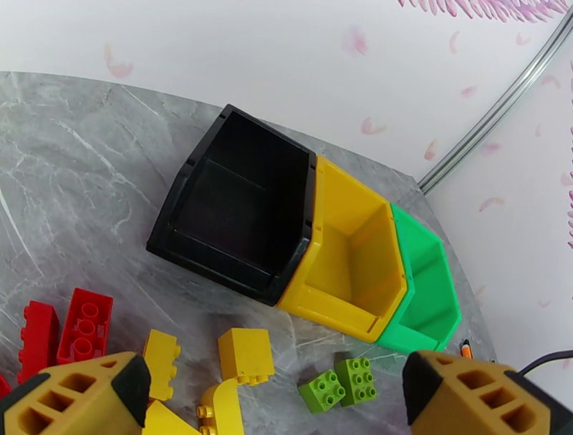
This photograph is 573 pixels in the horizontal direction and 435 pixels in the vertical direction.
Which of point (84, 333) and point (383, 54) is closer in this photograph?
point (84, 333)

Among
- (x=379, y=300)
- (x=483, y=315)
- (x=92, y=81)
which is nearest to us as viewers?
(x=379, y=300)

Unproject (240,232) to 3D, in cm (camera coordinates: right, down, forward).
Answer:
(-3.9, 0.8, 31.9)

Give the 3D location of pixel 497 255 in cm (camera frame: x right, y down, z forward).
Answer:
(54.2, 7.5, 58.3)

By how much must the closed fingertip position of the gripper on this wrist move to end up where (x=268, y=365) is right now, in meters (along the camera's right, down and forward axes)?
(-0.009, 0.060, 0.122)

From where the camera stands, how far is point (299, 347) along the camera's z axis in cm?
27.3

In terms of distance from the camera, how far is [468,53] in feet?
1.45

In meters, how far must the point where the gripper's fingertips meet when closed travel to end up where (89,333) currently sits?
0.14

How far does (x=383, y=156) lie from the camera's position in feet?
2.15

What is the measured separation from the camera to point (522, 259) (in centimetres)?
52.2

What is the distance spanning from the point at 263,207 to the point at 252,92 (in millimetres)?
214

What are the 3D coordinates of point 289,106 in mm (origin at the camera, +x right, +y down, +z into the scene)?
(20, -203, 490)

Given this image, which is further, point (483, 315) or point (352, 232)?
point (483, 315)

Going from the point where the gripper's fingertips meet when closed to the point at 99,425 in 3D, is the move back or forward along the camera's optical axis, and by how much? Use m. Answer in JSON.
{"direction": "back", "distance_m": 0.036}

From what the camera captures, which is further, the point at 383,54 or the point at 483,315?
the point at 483,315

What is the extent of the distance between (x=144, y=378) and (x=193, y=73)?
0.42 meters

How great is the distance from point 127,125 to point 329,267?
30.5 centimetres

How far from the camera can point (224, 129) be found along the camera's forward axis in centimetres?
32.9

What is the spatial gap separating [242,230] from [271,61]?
0.895 ft

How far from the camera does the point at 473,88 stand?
52.4cm

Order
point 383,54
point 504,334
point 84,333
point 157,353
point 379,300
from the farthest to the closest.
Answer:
point 504,334, point 383,54, point 379,300, point 157,353, point 84,333

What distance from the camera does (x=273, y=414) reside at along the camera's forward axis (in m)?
0.22

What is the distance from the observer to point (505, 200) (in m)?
0.58

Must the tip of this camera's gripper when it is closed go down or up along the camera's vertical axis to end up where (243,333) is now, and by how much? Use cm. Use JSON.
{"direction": "down", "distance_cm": 3.5}

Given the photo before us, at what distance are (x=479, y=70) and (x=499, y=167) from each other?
9.98 inches

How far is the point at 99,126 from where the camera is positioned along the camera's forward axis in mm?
300

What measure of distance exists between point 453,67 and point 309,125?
34.5cm
